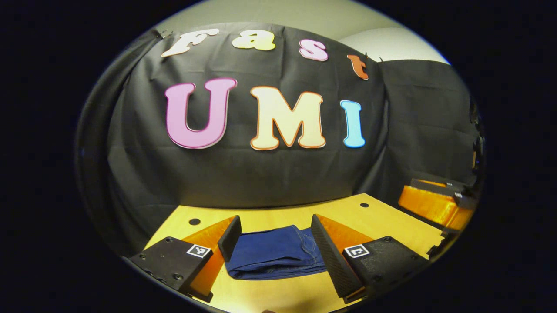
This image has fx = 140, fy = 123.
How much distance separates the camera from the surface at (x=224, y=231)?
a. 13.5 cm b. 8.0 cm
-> b.
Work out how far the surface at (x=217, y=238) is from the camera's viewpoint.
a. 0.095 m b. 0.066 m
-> b.
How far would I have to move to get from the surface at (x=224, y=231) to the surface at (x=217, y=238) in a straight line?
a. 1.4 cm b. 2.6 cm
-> a.
